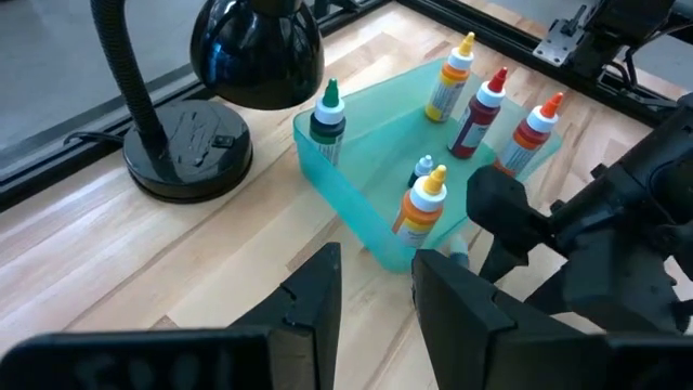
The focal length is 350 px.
Input: To crop this photo so the bottle located at (482, 109) is cut out but the green cap located at (330, 99) stays in, which side should be trimmed: left or right?
Output: Right
Input: Right or left: which direction should I push the bottle located at (482, 109) to widen its gap from the photo's centre line?
Output: Right
Input: After rotating the image 180 degrees, would the lamp located at (256, 47) be shown higher than the bottle located at (482, 109)?
Output: No
